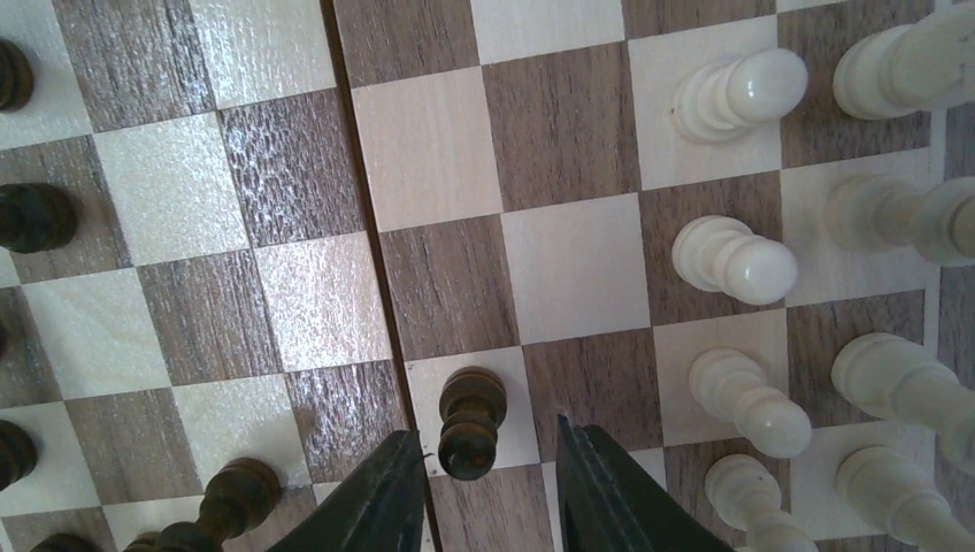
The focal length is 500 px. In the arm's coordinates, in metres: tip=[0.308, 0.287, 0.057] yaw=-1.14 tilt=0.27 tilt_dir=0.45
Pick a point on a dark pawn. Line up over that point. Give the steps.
Dark pawn: pixel (471, 397)
Spot straight below the gripper: (499, 455)
Offset right in the image ≈ -0.006 m
Offset up in the image ≈ 0.007 m
Image right, in the arm's axes = (cos(yaw), sin(yaw)) = (cos(-1.14), sin(-1.14)) = (0.418, -0.909)
Image up, in the arm's axes = (-sin(yaw), cos(yaw)) = (0.909, 0.418)
Move = offset right · image right + offset up · image up = -0.006 · (0.418, -0.909) + 0.007 · (0.909, 0.418) = (0.004, 0.008) m
Goal = tip + move = (0.308, 0.287) + (0.004, 0.008) = (0.312, 0.295) m
Distance to move = √(0.004² + 0.008²) = 0.009 m
Lined up before moving (within 0.02 m)? 0.009 < 0.02, so yes
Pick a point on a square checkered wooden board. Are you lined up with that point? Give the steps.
Square checkered wooden board: pixel (388, 221)
Spot straight below the gripper: (499, 455)
Offset right in the image ≈ -0.025 m
Offset up in the image ≈ 0.044 m
Image right, in the arm's axes = (cos(yaw), sin(yaw)) = (cos(-1.14), sin(-1.14)) = (0.418, -0.909)
Image up, in the arm's axes = (-sin(yaw), cos(yaw)) = (0.909, 0.418)
Move = offset right · image right + offset up · image up = -0.025 · (0.418, -0.909) + 0.044 · (0.909, 0.418) = (0.030, 0.041) m
Goal = tip + move = (0.308, 0.287) + (0.030, 0.041) = (0.338, 0.328) m
Distance to move = √(0.030² + 0.041²) = 0.051 m
Lined up (within 0.02 m)? 0.051 ≥ 0.02, so no
